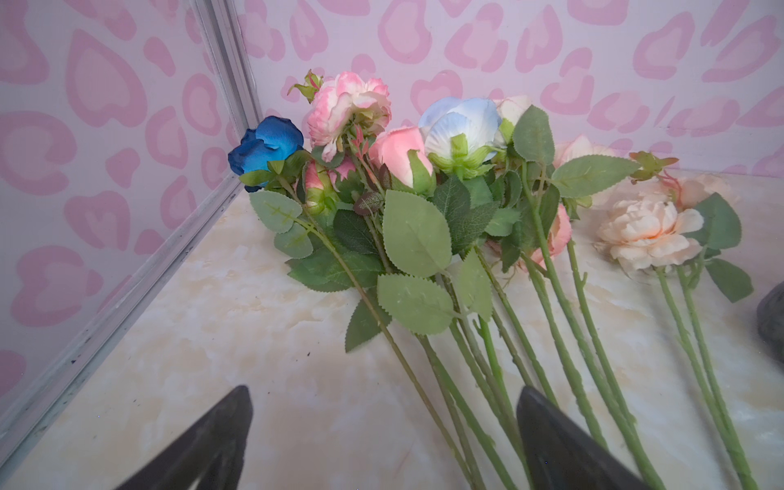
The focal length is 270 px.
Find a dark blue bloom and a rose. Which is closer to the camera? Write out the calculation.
Dark blue bloom: pixel (270, 143), depth ≈ 24.7 cm
Rose: pixel (347, 97), depth ≈ 22.3 cm
Compare the depths: 22.3 < 24.7
Closer to the camera: rose
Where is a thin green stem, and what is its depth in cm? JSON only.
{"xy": [504, 297], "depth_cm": 23.1}
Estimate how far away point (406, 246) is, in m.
0.188
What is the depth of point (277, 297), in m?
0.233
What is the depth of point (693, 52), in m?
0.328
